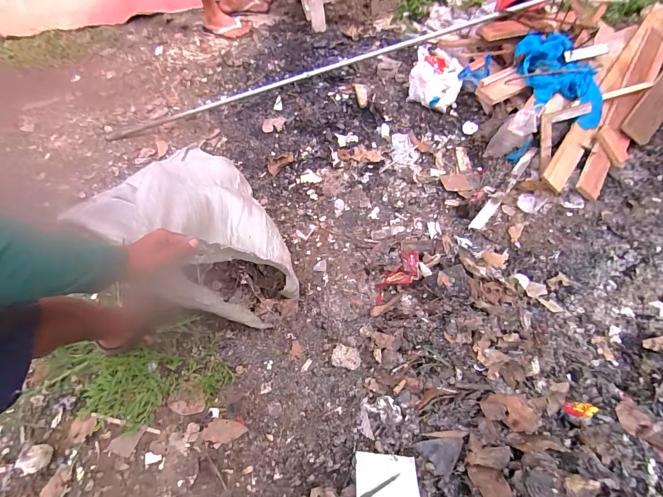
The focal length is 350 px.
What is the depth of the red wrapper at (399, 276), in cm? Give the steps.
Edges: (418, 251), (377, 304)
True size ≈ 18.9 cm
Size in pixels = √((418 − 377)² + (304 − 251)²) = 67 px
Distance = focal length × true size / size in pixels = 350 × 18.9 / 67 = 98.7 cm
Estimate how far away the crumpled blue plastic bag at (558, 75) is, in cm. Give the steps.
Edges: (524, 37), (597, 126)
True size ≈ 40.4 cm
Size in pixels = √((597 − 524)² + (126 − 37)²) = 115 px
Distance = focal length × true size / size in pixels = 350 × 40.4 / 115 = 123.0 cm
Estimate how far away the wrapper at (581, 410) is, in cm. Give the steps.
Edges: (562, 407), (598, 411)
True size ≈ 7.5 cm
Size in pixels = √((598 − 562)² + (411 − 407)²) = 36 px
Distance = focal length × true size / size in pixels = 350 × 7.5 / 36 = 72.9 cm
